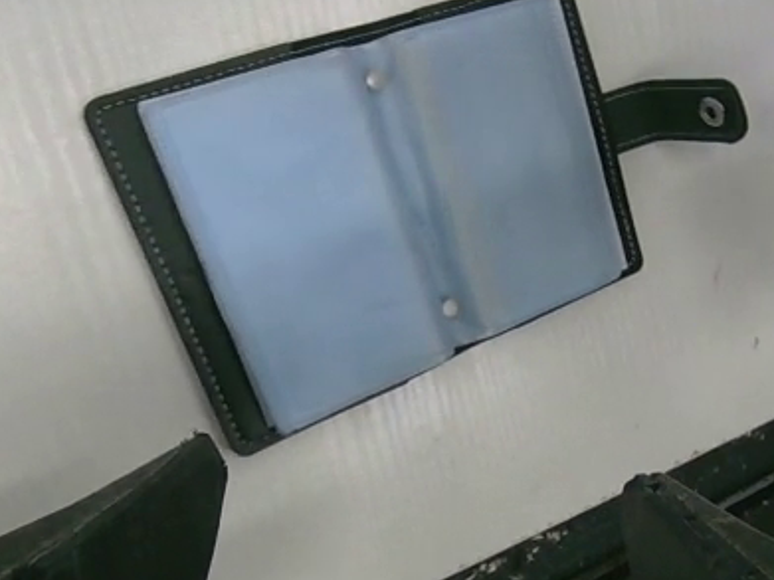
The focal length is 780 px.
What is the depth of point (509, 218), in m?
0.250
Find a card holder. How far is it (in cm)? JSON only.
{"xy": [361, 202], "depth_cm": 22.7}
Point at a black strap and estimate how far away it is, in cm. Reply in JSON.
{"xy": [683, 109], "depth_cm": 25.7}
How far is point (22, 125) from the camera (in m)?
0.194
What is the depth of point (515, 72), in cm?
24.9
